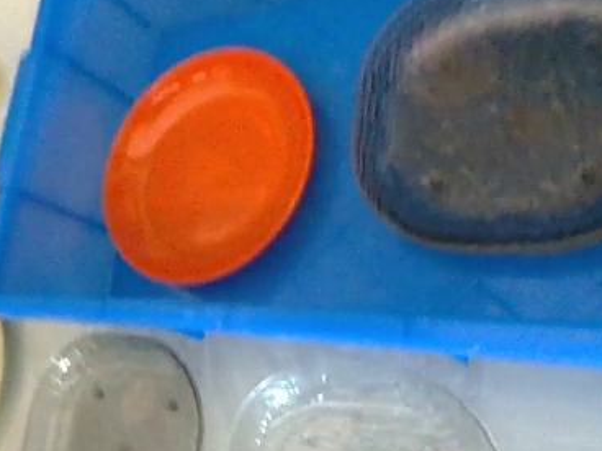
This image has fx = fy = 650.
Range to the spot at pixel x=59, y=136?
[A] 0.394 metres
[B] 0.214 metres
[A] 0.394 metres
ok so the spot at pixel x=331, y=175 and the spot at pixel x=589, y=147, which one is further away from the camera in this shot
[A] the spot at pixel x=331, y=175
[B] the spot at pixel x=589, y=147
[A] the spot at pixel x=331, y=175
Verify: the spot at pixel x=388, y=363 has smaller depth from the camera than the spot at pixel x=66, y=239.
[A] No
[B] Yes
[B] Yes
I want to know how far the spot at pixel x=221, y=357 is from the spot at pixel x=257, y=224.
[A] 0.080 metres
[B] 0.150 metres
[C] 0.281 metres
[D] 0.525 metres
[A] 0.080 metres
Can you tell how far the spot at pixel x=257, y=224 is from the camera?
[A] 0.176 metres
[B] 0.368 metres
[B] 0.368 metres
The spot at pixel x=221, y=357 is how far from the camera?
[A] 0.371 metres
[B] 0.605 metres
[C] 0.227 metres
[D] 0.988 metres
[A] 0.371 metres
